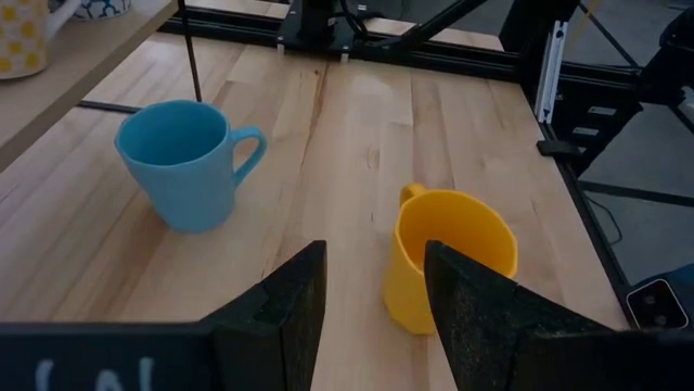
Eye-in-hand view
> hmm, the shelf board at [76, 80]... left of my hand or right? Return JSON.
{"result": "left"}
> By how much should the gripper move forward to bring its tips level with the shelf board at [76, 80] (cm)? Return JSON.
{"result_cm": 15.5}
